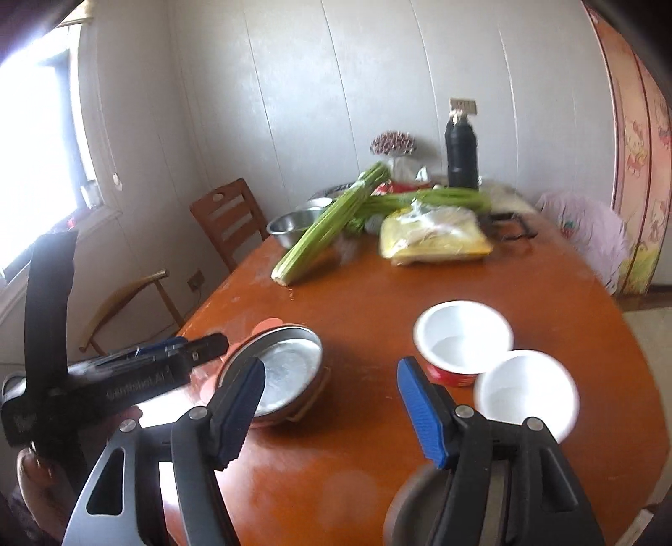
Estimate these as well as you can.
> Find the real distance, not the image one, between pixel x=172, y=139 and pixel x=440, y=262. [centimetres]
Roughly 138.6 cm in a straight line.
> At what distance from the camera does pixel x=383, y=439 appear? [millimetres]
226 mm.
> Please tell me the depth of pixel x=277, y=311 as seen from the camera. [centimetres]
Close to 43.5 cm.
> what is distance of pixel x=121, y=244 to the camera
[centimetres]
Close to 80.1 cm.
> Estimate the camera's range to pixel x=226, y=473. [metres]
0.213 m from the camera.
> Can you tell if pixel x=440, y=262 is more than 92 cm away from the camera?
No.
